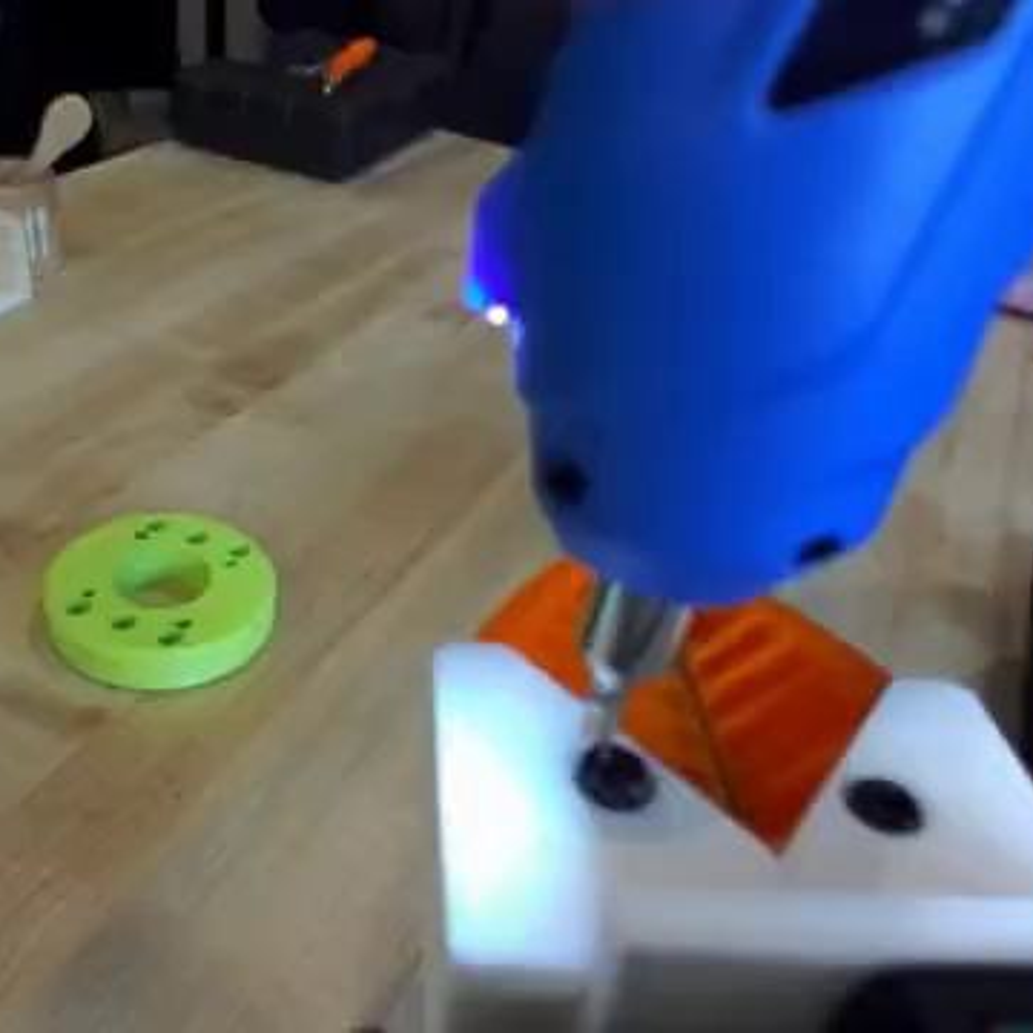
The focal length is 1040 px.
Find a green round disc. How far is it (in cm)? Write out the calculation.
Position in the image: (162, 586)
Edges: (44, 602), (274, 602)
Size in pixels = 274 - 44 = 230 px
Actual size ~ 8.6 cm
Distance = focal length * actual size / size in pixels = 1040 * 8.6 / 230 = 38.9 cm
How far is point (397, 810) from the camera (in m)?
0.353
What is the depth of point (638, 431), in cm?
8.8
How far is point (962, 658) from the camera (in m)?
0.443
